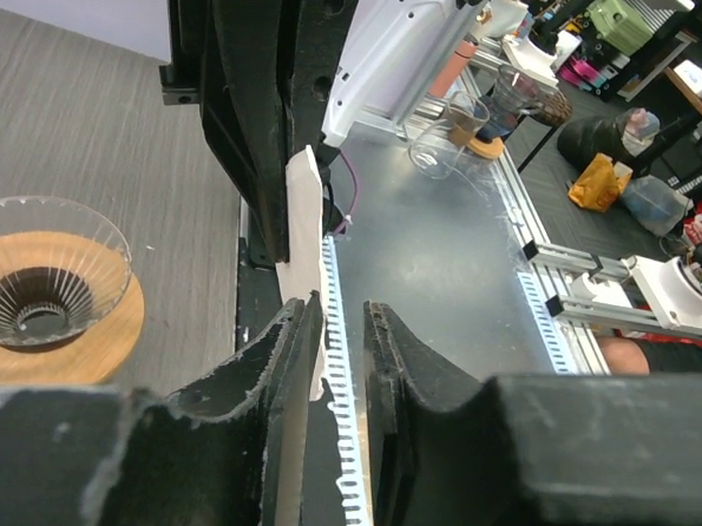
the filter sideways distance from gripper (cm; positive means left) = 18.9
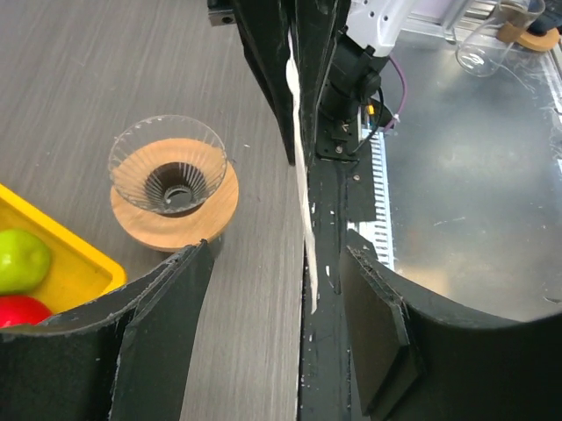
the yellow tray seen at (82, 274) sideways distance from gripper (cm; positive means left) = 23.9
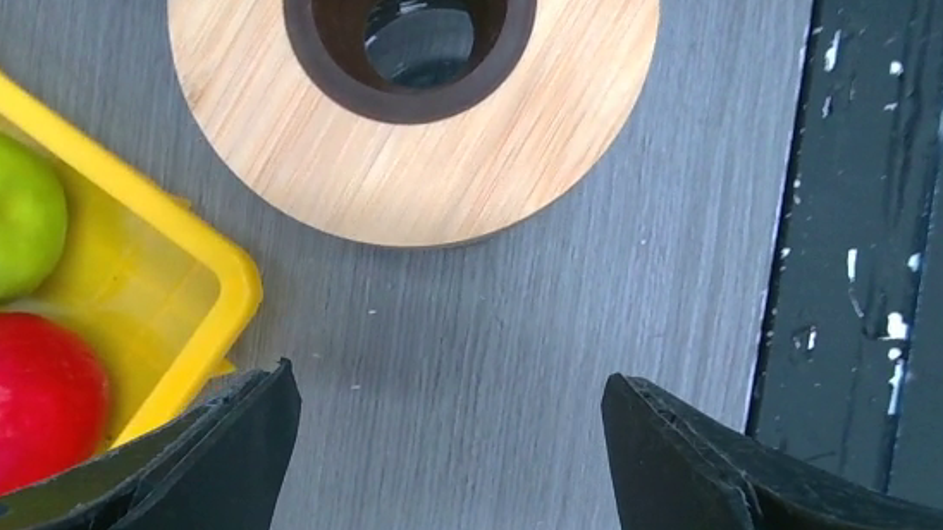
the yellow tray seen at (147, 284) sideways distance from gripper (cm; count left as positive) = 14.0
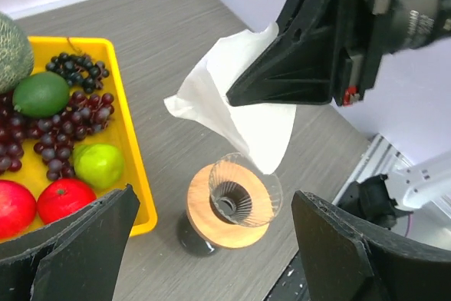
the paper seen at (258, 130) sideways distance from gripper (cm; use signs: + is left) = -3.5
